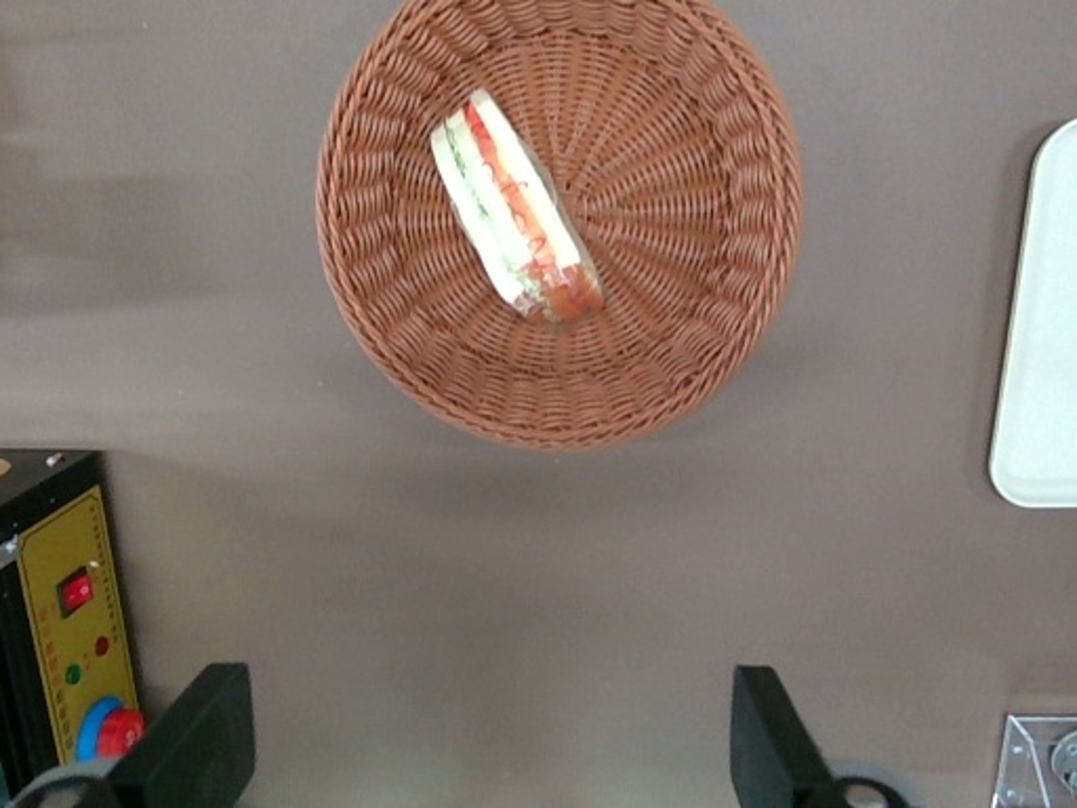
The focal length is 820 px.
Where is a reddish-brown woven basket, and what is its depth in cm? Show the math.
Location: (653, 116)
Endpoints: (318, 198), (800, 198)
Size in pixels = 800 - 318 = 482 px
True size ≈ 28.9 cm
Depth = focal length * true size / size in pixels = 820 * 28.9 / 482 = 49.2 cm
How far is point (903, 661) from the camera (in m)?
0.630
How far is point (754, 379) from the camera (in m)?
0.570
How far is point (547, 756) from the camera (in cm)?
66.7
